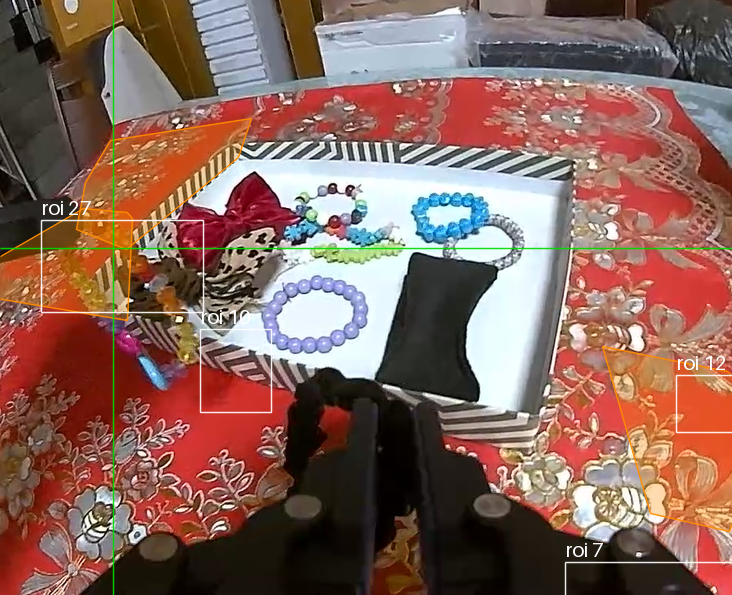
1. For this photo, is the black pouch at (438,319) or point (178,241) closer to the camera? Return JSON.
{"result": "black pouch at (438,319)"}
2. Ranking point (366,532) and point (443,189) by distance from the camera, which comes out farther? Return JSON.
{"result": "point (443,189)"}
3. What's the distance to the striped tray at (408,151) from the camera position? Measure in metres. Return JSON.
{"result_m": 0.377}
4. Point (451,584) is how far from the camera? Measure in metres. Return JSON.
{"result_m": 0.065}
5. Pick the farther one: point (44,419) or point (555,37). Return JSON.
{"result": "point (555,37)"}
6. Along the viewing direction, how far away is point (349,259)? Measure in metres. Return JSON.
{"result_m": 0.332}
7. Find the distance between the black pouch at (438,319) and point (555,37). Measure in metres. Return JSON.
{"result_m": 0.624}
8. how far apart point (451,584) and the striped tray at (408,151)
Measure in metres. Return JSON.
{"result_m": 0.356}
